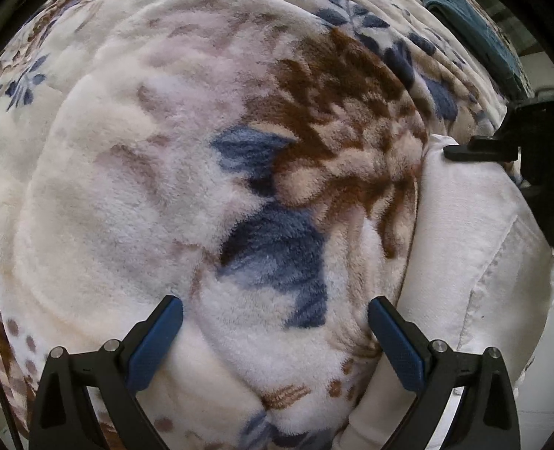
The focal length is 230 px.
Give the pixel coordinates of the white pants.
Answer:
[469,261]

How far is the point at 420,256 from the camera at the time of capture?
0.352ft

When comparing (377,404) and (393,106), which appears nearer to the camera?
(377,404)

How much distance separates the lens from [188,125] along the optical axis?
98 millimetres

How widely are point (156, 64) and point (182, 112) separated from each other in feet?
0.14

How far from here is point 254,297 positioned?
3.72 inches

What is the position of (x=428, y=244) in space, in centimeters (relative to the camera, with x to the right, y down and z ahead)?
(8.4, 1.0, 10.6)

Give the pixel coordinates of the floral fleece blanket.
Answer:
(154, 187)

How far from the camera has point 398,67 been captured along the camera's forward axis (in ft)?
0.37

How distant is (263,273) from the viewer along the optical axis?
0.314ft

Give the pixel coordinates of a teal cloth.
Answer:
(476,27)

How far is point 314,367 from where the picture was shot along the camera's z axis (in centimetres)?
9.4

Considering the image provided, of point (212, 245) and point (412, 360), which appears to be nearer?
point (412, 360)

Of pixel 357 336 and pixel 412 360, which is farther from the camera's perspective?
pixel 357 336

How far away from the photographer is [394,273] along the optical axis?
109mm

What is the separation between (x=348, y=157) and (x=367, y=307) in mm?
76

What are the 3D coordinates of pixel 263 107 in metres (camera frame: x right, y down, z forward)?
(-0.007, -0.059, 0.104)

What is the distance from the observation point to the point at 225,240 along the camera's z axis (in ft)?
0.32

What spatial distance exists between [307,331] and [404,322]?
0.04 metres

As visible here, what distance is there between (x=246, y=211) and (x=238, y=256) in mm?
20
